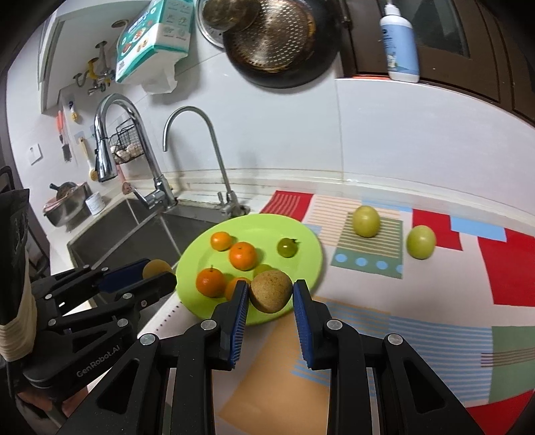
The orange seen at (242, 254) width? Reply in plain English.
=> I'd put it at 40 millimetres.
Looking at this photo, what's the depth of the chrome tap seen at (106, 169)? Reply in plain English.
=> I'd say 289 millimetres.
